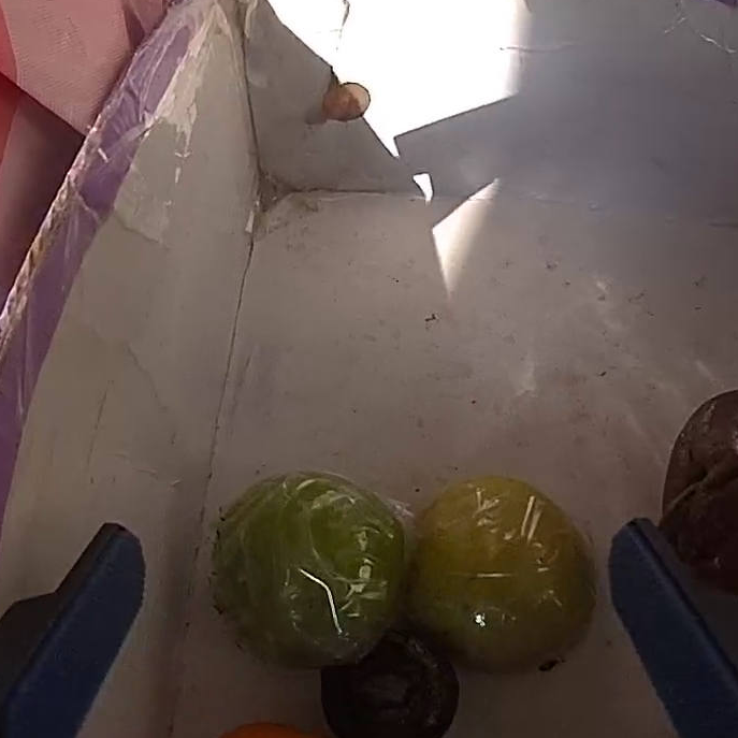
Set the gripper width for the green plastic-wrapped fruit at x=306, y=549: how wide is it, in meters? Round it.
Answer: roughly 0.05 m
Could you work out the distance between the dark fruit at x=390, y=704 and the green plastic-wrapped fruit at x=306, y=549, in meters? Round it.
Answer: Around 0.05 m.
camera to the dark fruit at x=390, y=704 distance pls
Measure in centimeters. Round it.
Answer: 16 cm from the camera.
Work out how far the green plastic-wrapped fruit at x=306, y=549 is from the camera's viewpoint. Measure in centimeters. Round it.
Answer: About 17 cm.
